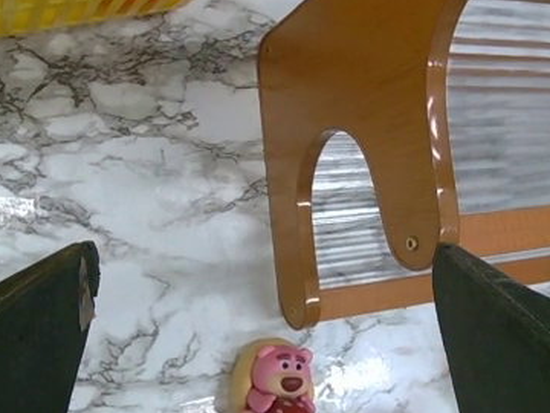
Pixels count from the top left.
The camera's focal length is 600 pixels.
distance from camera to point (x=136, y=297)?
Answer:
~14.4 inches
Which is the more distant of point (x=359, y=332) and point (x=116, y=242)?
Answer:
Point (x=359, y=332)
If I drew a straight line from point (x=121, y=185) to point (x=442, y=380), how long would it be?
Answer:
~10.7 inches
